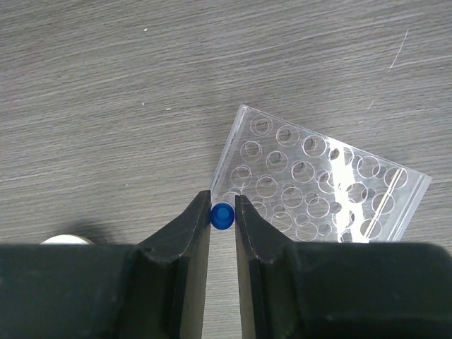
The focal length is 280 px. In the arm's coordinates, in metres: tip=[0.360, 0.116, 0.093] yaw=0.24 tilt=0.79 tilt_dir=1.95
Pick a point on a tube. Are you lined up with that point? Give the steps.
Tube: pixel (223, 215)
Spot straight below the gripper: (221, 202)
Error right in the picture ≈ 0.003 m
Error up in the picture ≈ -0.003 m
Picture right, in the arm's axes = (cos(yaw), sin(yaw)) = (cos(0.24), sin(0.24)) = (0.971, 0.238)
Picture up, in the arm's axes = (-sin(yaw), cos(yaw)) = (-0.238, 0.971)
Move = error right * picture right + error up * picture up = 0.003 * (0.971, 0.238) + (-0.003) * (-0.238, 0.971) = (0.004, -0.002) m
Target = tip + move = (0.360, 0.116) + (0.004, -0.002) = (0.364, 0.114) m
Distance to move = sqrt(0.004^2 + (-0.002)^2) = 0.004 m
Lined up (within 0.02 m)? 0.004 < 0.02, so yes
